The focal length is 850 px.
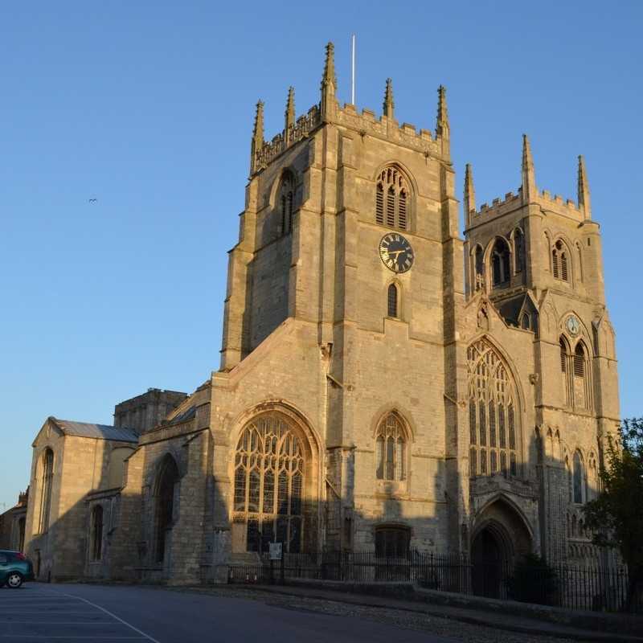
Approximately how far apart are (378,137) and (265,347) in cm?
1241

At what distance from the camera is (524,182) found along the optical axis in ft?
161

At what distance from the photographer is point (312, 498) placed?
111 feet

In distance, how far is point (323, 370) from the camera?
35156 mm

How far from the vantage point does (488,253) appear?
165 feet

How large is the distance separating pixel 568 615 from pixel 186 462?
56.0ft

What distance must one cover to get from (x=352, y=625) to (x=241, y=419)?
53.5 ft

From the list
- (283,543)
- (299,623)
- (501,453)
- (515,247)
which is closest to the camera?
(299,623)

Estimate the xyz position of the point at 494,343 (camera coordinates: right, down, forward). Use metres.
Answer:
(8.52, 1.09, 41.59)

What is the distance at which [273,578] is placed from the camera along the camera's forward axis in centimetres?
2966

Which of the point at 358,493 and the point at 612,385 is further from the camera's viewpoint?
the point at 612,385

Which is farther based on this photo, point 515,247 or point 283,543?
point 515,247

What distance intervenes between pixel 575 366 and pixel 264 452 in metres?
20.8

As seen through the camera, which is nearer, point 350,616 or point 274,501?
point 350,616

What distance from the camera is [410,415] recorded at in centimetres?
3647

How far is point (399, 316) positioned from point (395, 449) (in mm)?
5954

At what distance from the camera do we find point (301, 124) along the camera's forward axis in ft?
133

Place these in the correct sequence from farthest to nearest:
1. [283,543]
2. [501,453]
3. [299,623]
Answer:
[501,453] → [283,543] → [299,623]

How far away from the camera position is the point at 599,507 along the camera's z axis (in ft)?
87.1

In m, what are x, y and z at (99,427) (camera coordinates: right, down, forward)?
(-12.35, 5.87, 47.00)

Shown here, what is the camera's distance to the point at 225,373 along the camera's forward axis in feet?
106

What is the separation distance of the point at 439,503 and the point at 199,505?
11.1m

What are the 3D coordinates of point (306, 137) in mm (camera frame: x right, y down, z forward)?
(-692, -8583, 39344)
